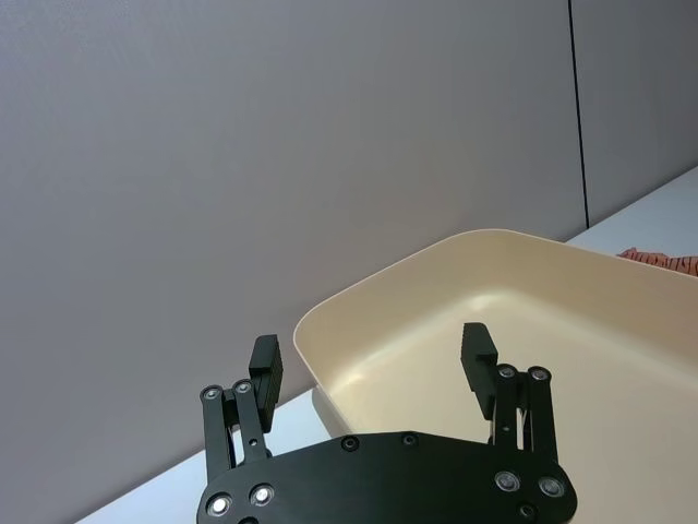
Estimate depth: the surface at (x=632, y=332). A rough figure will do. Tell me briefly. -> Seen from the camera, the surface at (x=632, y=332) lies at a depth of 34 cm.
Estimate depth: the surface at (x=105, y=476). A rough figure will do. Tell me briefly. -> Seen from the camera, the surface at (x=105, y=476) lies at a depth of 35 cm.
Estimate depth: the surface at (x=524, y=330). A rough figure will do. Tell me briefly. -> Seen from the camera, the surface at (x=524, y=330) lies at a depth of 40 cm.
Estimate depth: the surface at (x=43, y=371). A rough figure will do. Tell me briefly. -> Seen from the camera, the surface at (x=43, y=371) lies at a depth of 31 cm.
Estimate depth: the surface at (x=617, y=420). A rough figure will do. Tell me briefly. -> Seen from the camera, the surface at (x=617, y=420) lies at a depth of 29 cm.
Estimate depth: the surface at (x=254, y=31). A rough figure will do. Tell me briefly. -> Seen from the camera, the surface at (x=254, y=31) lies at a depth of 33 cm.
